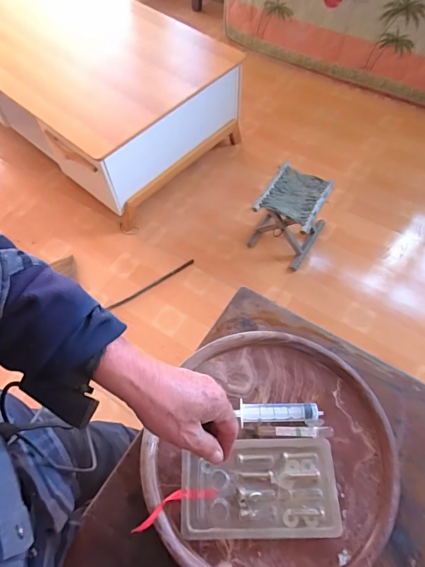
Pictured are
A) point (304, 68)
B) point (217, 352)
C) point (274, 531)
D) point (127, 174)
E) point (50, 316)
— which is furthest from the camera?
point (304, 68)

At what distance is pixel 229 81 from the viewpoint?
1.605 metres

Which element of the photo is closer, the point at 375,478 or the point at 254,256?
the point at 375,478

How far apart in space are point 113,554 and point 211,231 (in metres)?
1.349

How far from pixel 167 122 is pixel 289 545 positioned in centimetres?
138.1

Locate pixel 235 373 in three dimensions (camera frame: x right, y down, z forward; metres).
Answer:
(0.031, 0.122, 0.537)

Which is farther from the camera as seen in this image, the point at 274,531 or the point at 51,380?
the point at 274,531

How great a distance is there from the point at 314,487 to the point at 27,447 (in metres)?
0.336

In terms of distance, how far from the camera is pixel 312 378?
20.77 inches

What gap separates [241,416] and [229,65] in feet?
5.011

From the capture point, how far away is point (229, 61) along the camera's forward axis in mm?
1608

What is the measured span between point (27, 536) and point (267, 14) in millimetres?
2472

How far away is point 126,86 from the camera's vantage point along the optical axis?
1.475m

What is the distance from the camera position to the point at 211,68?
1541 millimetres

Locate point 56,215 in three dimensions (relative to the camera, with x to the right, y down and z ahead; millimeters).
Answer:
(-705, -307, 1792)

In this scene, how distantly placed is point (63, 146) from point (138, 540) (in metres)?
1.334

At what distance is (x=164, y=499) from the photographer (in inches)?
17.91

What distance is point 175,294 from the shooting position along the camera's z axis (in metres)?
1.547

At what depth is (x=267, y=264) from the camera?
63.01 inches

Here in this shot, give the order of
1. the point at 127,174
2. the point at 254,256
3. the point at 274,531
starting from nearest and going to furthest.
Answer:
the point at 274,531 → the point at 127,174 → the point at 254,256

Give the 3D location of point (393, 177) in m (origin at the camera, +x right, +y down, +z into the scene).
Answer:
(0.791, -0.465, 1.731)

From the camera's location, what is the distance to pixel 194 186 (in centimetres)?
174.2

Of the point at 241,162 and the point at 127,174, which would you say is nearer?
the point at 127,174
